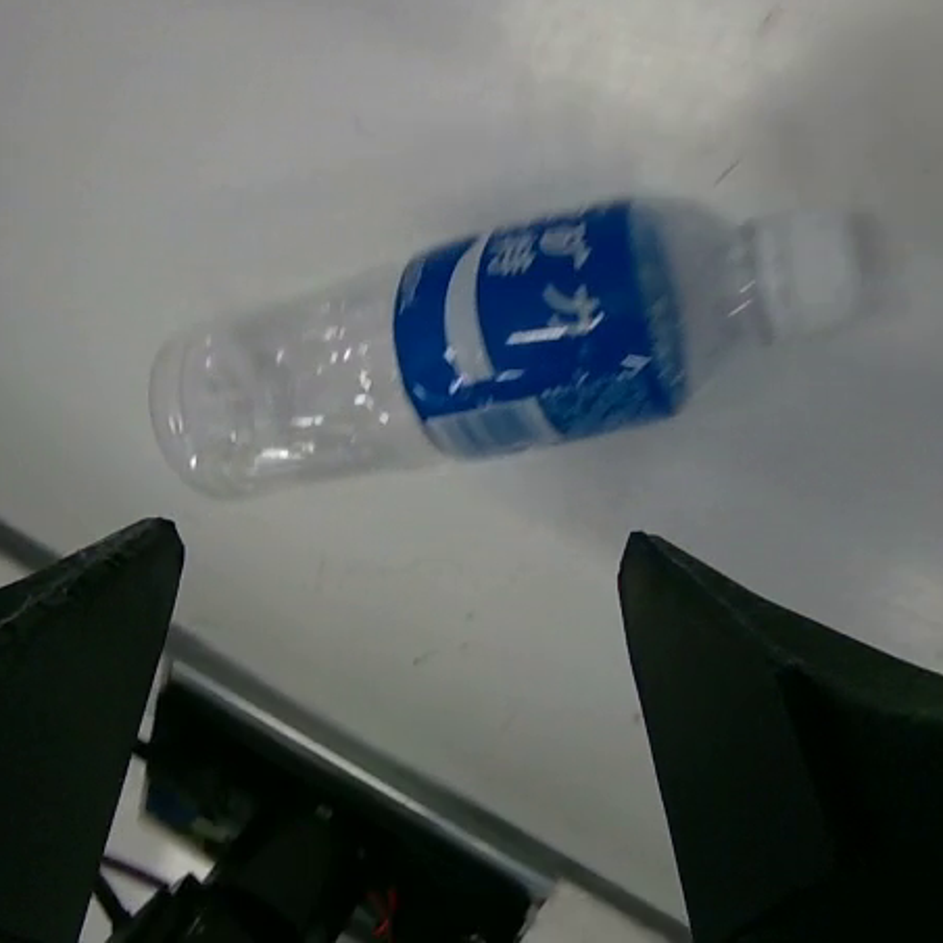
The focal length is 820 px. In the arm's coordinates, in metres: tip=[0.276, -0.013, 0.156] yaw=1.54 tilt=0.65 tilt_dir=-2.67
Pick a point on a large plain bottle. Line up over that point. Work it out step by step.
Large plain bottle: at (570, 326)
Going straight down, the gripper lands at: (507, 427)
Error right in the picture ≈ 0.015 m
Error up in the picture ≈ 0.028 m
Picture right, in the arm's axes = (cos(yaw), sin(yaw)) = (cos(1.54), sin(1.54)) = (0.031, 1.000)
Picture up, in the arm's axes = (-sin(yaw), cos(yaw)) = (-1.000, 0.031)
Move = error right * picture right + error up * picture up = 0.015 * (0.031, 1.000) + 0.028 * (-1.000, 0.031) = (-0.028, 0.016) m
New position = tip + move = (0.276, -0.013) + (-0.028, 0.016) = (0.248, 0.003) m
Distance to move = sqrt((-0.028)^2 + 0.016^2) = 0.032 m
Lined up to begin with (within 0.02 m)? 0.032 >= 0.02, so no
